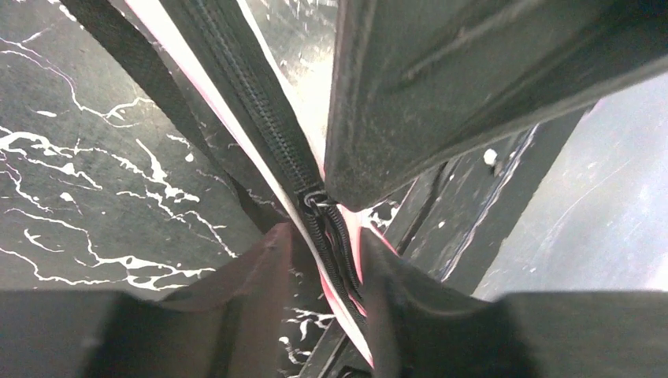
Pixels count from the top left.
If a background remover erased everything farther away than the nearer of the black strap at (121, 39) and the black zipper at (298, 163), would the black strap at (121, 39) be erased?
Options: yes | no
yes

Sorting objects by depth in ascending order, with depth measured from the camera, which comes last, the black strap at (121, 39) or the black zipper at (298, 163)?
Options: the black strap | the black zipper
the black strap

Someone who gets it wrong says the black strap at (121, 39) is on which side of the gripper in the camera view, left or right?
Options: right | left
right

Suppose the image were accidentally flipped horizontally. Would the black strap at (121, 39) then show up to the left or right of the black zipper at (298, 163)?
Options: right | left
right

